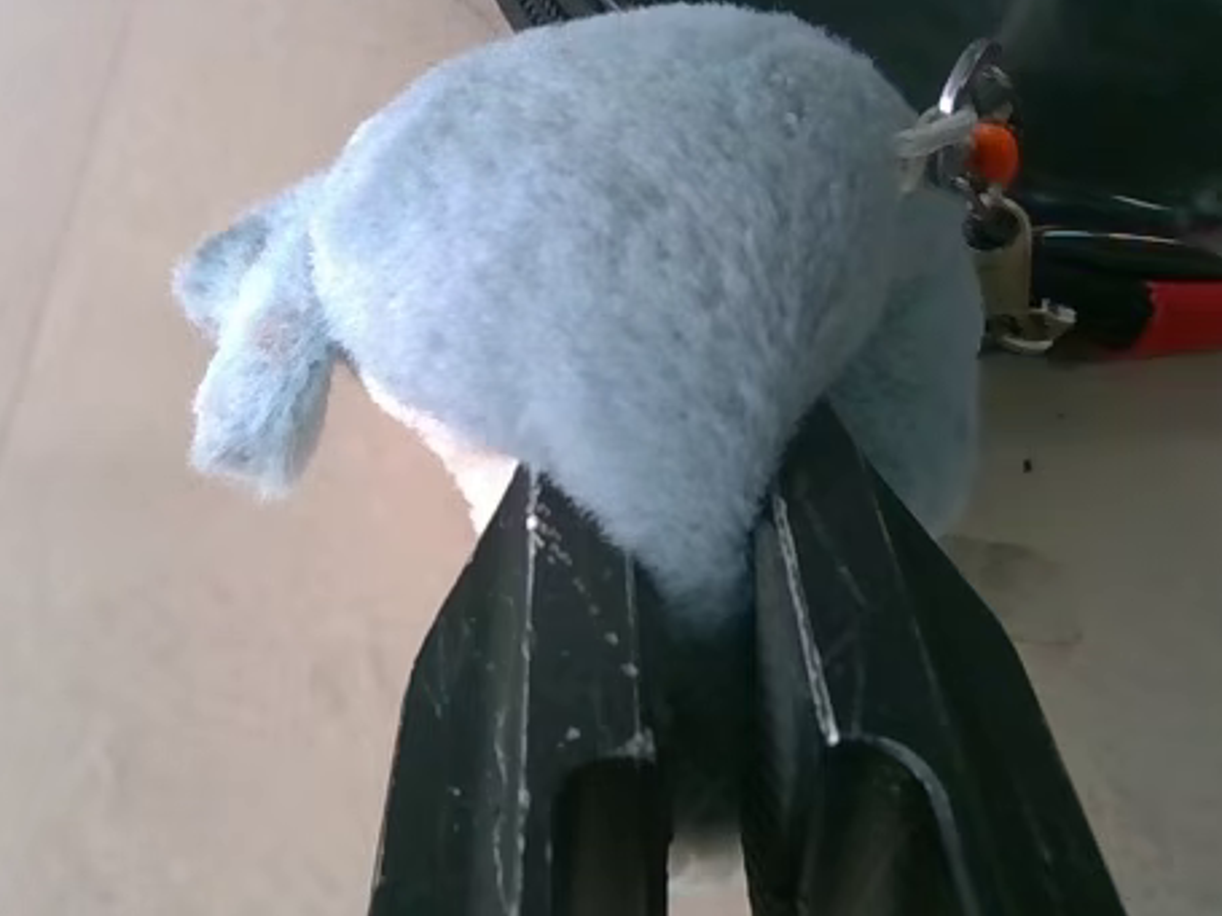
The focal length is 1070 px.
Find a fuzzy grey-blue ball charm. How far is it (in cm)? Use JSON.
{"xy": [624, 269], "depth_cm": 7.0}
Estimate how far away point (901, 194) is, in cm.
8.5
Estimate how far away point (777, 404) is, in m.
0.07
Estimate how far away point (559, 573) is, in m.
0.06
